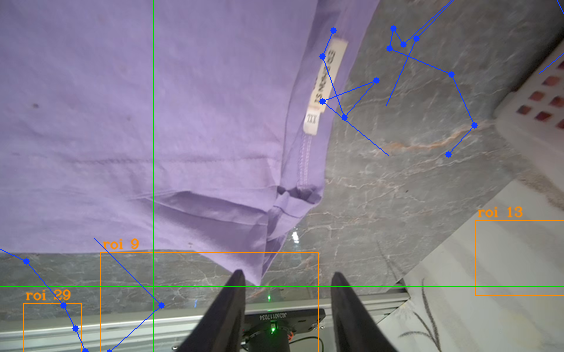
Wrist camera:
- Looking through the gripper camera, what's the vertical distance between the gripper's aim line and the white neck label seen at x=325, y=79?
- 8.0 cm up
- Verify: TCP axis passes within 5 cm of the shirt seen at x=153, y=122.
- no
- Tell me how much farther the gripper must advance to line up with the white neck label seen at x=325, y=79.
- 7.7 cm
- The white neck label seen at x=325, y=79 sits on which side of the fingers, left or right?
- right
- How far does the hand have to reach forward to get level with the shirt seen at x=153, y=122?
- 4.9 cm
